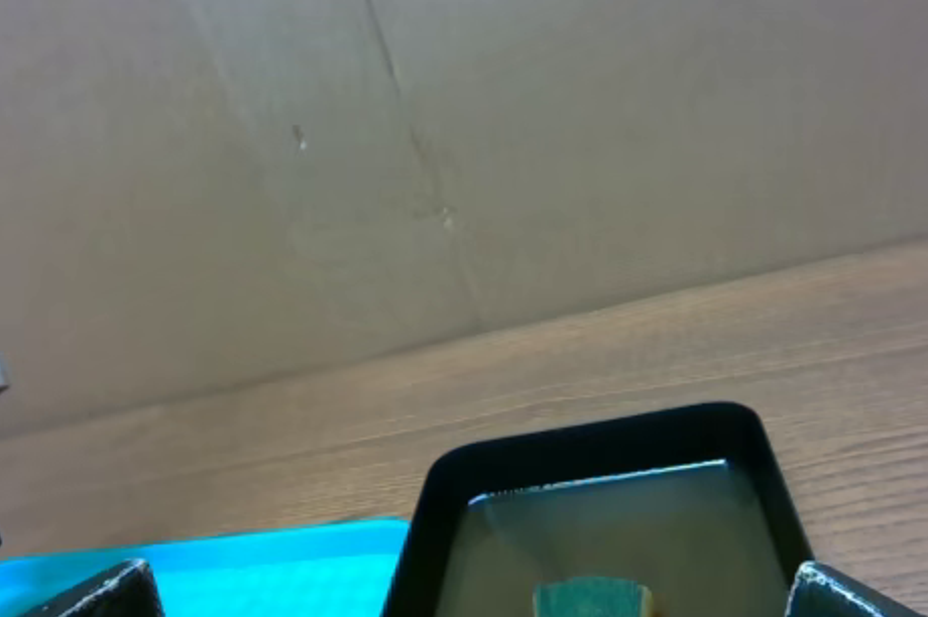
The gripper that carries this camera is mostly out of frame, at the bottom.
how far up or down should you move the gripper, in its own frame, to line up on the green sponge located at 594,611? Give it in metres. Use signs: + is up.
-0.139
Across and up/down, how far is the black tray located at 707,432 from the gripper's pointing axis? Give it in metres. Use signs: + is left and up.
[-0.130, -0.119]
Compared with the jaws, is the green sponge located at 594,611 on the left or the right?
right
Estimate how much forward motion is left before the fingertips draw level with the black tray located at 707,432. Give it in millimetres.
243
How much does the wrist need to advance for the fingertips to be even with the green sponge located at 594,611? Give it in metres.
0.133
